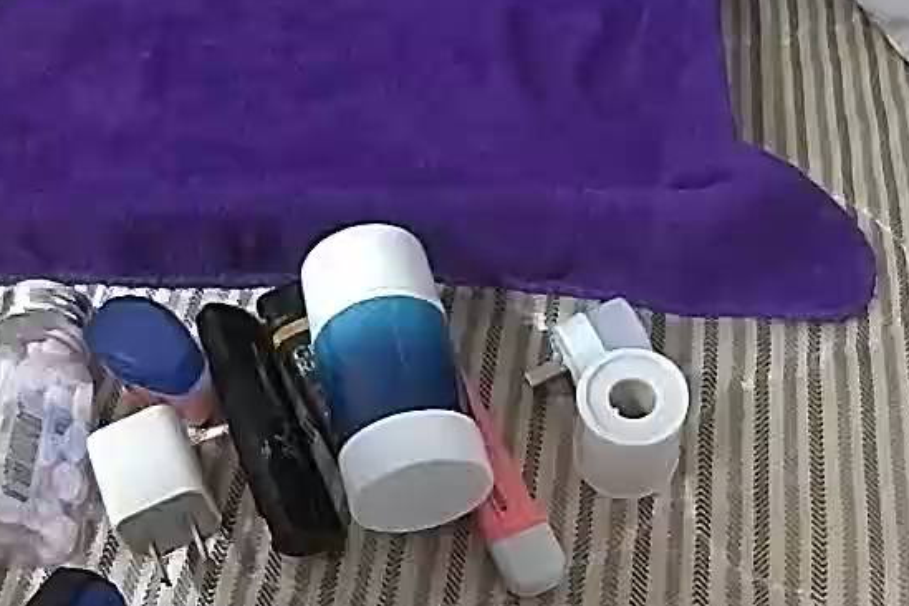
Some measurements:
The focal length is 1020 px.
left or right: which way does the tape roll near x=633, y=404 go to reach the purple towel near x=182, y=68? left
To place the tape roll at the purple towel near x=182, y=68, would a person move it down or up in the picture? up
Is the tape roll more than 1 centimeter wide? Reply YES or NO. YES
